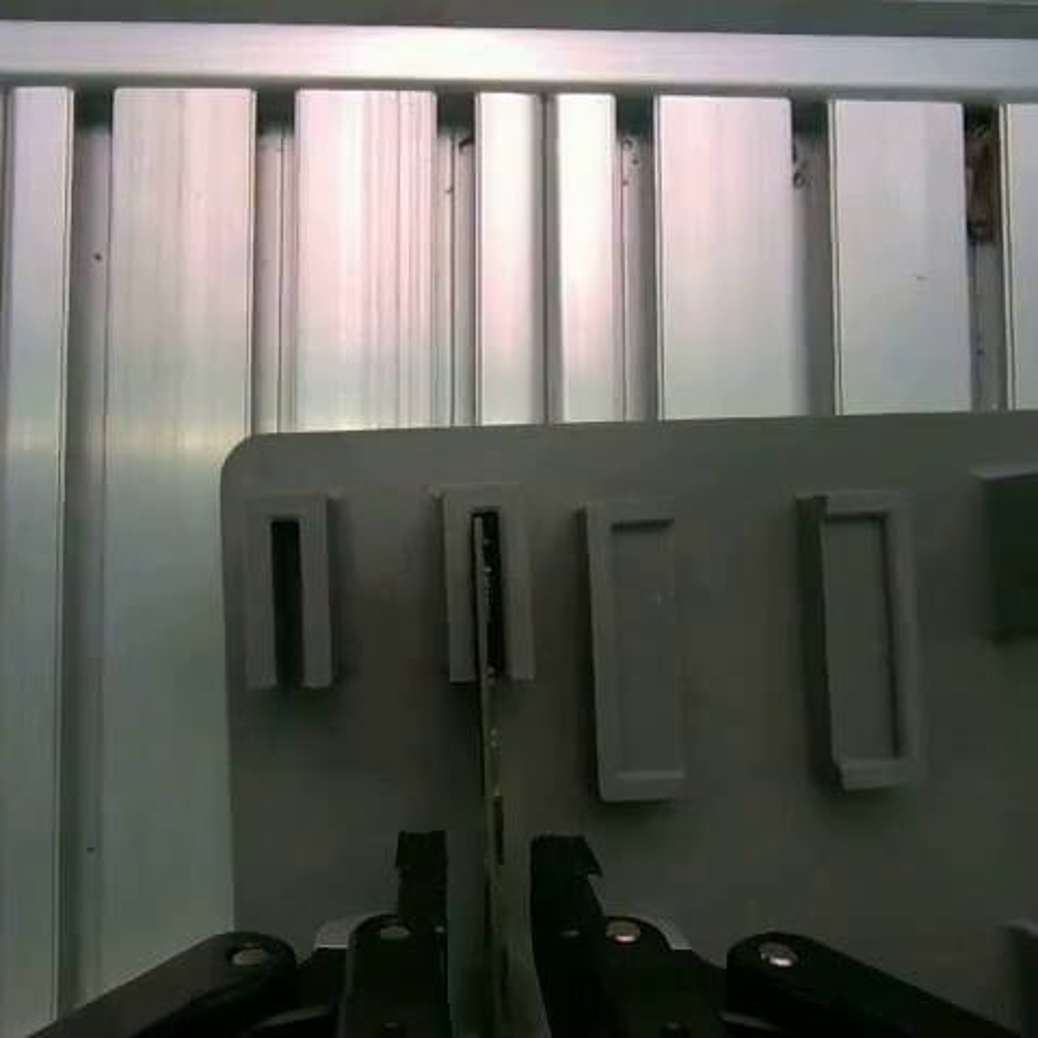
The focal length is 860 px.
Input: Which has more distance from the camera: the matching slotted holder or the slatted aluminium bench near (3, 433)?
Output: The slatted aluminium bench.
Input: Tell me how far into the scene the grey tray sits, measured from the camera. A rough figure will do.
Output: 174 mm.
Input: Width across the matching slotted holder, please. A rough figure will do.
Output: 16 mm.
Input: What is the length of the matching slotted holder at its widest or tallest, whichever is longer? A rough figure will do.
Output: 34 mm.
